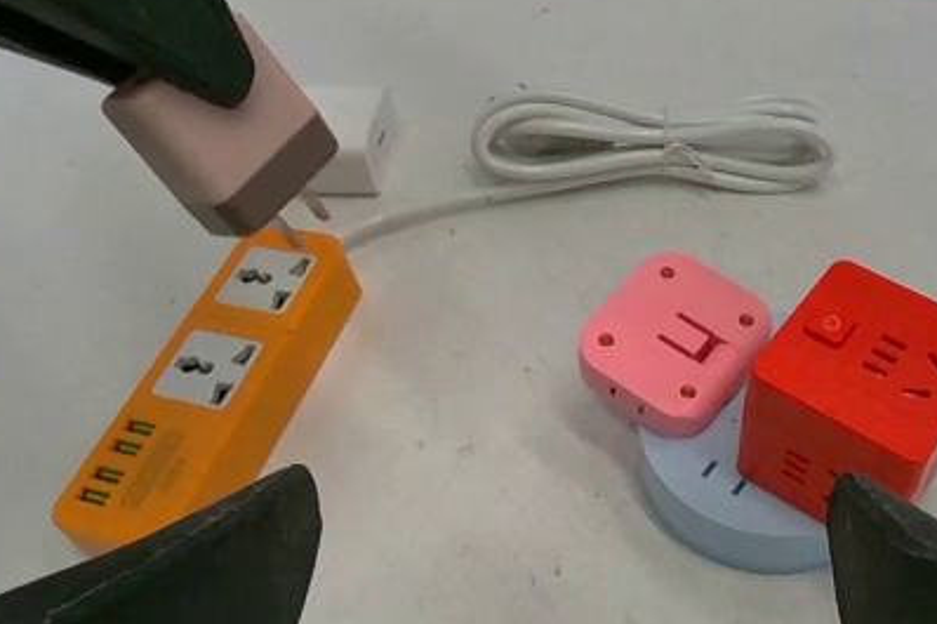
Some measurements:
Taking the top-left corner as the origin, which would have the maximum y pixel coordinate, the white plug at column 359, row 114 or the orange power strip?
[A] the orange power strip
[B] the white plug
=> A
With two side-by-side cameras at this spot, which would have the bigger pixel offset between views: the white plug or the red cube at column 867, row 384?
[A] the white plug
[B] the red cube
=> B
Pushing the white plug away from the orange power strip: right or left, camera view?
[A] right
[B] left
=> A
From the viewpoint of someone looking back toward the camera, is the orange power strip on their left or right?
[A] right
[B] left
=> A
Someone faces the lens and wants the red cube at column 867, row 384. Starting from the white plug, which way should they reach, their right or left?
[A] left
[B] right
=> A
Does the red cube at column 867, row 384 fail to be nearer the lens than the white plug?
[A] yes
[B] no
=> B
